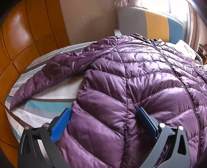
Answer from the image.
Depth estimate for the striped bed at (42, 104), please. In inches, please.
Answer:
6.5 in or so.
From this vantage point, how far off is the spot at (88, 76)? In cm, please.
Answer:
16.4 cm.
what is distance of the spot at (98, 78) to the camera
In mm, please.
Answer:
Approximately 154 mm.
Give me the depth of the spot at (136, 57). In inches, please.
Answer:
The depth is 7.7 in.
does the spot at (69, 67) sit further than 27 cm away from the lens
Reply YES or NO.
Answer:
NO.
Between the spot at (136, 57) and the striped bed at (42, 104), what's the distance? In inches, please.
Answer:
Straight line: 11.2 in.
